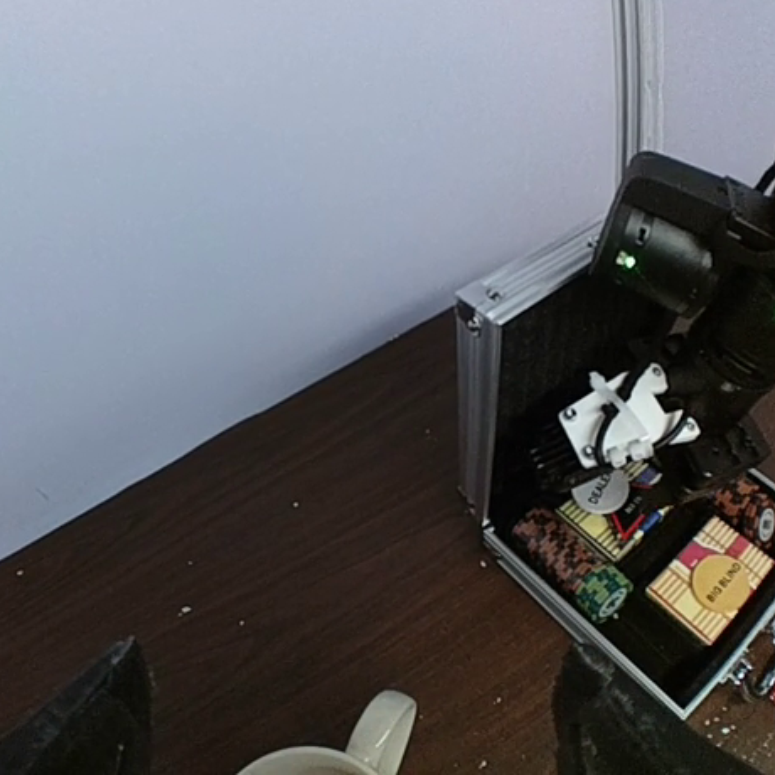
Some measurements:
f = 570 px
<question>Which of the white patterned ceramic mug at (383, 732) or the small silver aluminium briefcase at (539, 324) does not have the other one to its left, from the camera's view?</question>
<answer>The white patterned ceramic mug</answer>
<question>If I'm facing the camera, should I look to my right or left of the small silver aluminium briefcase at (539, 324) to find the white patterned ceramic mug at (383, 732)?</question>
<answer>Right</answer>
